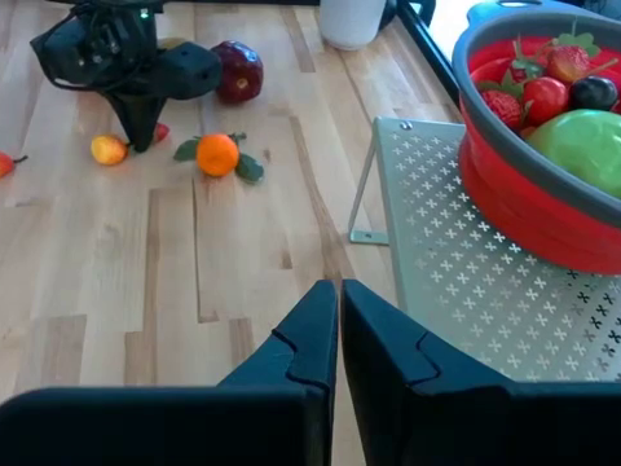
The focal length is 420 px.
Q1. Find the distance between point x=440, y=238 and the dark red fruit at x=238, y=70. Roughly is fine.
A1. 34 cm

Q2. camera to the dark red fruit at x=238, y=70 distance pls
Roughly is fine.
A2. 49 cm

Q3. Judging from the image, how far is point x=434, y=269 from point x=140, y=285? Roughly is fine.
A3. 25 cm

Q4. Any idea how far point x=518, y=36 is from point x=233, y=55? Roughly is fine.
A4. 32 cm

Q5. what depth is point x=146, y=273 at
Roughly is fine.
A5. 37 cm

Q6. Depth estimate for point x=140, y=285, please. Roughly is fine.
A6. 36 cm

